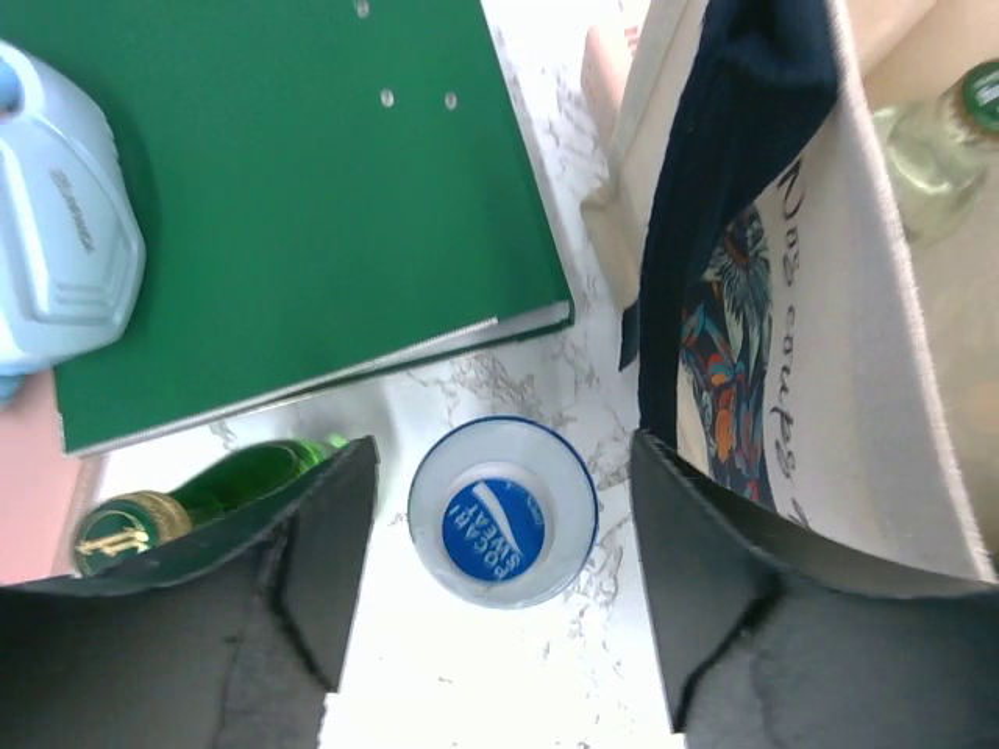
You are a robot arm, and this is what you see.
Question: Is the gripper lined up with the green book to within 4.5cm?
Answer: No

Question: The gripper tips — how far from the bottle at column 942, row 141?
Answer: About 19.1cm

Question: What's the camera's distance to the green book?
Answer: About 31.8cm

